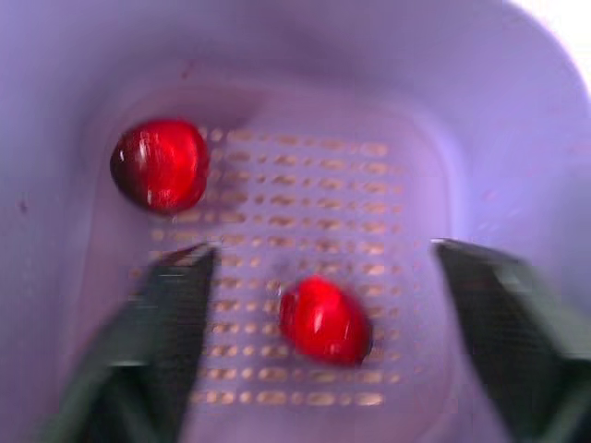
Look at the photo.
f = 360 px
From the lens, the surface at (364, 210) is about 0.136 m away.
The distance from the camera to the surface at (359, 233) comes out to 0.134 m.
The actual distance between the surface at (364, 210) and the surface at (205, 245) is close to 0.064 m.
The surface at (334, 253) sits 0.131 m from the camera.
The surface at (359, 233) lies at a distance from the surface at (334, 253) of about 0.012 m.
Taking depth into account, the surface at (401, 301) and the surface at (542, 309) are 0.069 m apart.
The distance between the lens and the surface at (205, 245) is 0.097 m.
